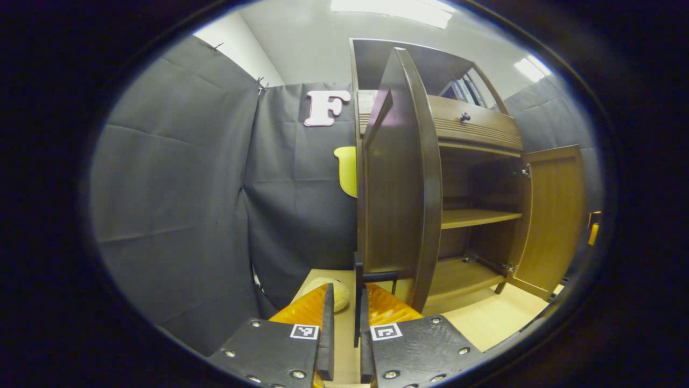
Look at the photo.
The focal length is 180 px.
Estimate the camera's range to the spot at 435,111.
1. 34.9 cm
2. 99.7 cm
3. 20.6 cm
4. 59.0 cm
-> 1. 34.9 cm
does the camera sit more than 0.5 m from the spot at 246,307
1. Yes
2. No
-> 1. Yes
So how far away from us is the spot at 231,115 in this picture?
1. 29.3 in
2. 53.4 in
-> 1. 29.3 in
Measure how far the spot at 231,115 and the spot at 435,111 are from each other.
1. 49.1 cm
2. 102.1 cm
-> 2. 102.1 cm
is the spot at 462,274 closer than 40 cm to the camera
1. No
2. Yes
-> 1. No
